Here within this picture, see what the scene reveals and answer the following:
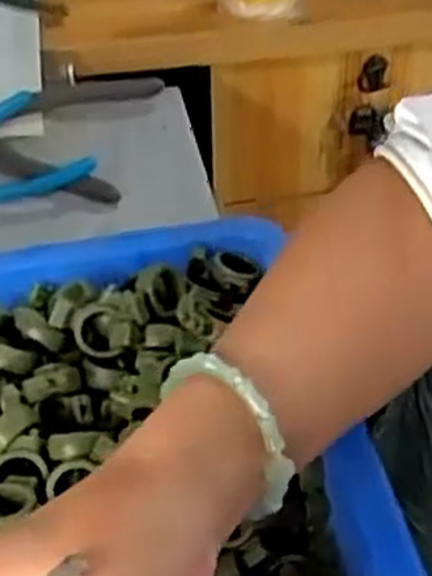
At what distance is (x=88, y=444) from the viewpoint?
0.393 meters

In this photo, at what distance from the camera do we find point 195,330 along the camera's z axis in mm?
421

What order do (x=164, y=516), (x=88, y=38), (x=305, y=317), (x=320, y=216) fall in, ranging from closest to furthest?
(x=164, y=516) → (x=305, y=317) → (x=320, y=216) → (x=88, y=38)

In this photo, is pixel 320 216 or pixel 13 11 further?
pixel 13 11

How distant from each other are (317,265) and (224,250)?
0.145 m

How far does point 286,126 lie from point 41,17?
0.783ft

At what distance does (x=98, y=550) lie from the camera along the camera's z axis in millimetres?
241

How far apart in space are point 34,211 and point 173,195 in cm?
15.2

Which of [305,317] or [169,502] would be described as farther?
[305,317]

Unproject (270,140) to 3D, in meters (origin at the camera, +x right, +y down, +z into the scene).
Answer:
(0.052, -0.137, 0.926)

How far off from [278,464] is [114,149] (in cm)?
46.6

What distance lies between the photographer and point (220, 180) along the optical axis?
942 millimetres

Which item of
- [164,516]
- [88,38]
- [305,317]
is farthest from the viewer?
[88,38]

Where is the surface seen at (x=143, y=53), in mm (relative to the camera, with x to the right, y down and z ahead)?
(-60, -194, 830)

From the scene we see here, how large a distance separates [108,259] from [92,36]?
391 millimetres

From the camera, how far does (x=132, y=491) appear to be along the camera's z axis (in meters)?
0.271

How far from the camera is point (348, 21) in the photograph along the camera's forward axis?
2.846 ft

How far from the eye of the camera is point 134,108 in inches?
29.40

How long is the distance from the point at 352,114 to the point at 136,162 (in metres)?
0.238

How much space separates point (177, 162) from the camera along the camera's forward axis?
75.9 centimetres

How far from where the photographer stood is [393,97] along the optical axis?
88.7 cm

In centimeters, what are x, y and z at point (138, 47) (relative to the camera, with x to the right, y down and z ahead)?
(-6.4, -19.8, 82.9)
